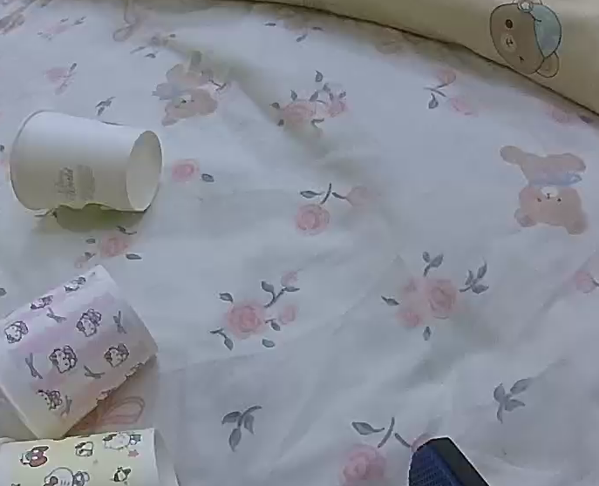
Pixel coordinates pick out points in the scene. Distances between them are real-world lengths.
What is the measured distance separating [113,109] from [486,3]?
292 millimetres

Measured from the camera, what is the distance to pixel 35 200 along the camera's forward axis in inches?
12.42

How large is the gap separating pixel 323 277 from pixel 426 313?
58mm

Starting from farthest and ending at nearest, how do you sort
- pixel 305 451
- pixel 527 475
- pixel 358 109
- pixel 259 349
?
1. pixel 358 109
2. pixel 259 349
3. pixel 305 451
4. pixel 527 475

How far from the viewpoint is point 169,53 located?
1.434 feet

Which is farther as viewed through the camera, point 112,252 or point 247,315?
point 112,252

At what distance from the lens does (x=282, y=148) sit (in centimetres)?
34.6

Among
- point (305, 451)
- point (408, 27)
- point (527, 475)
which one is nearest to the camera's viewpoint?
point (527, 475)

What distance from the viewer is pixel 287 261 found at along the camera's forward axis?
293mm

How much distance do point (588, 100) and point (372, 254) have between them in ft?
0.587

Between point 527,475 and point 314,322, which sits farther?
point 314,322

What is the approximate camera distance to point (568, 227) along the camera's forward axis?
263 mm

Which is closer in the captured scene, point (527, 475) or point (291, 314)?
point (527, 475)

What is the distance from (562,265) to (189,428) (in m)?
0.204

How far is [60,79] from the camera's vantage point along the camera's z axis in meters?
0.449

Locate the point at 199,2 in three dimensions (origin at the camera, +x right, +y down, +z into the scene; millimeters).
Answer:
(-86, -231, 470)

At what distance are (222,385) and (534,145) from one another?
0.226 meters

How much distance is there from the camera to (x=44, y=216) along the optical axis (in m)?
0.345

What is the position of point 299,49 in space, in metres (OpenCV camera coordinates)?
(0.004, -0.144, 0.383)

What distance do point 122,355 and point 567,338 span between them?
0.210 metres

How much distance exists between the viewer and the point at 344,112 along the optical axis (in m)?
0.337

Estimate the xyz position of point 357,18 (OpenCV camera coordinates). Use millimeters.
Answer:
(51, -178, 401)

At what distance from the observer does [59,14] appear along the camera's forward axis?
531mm
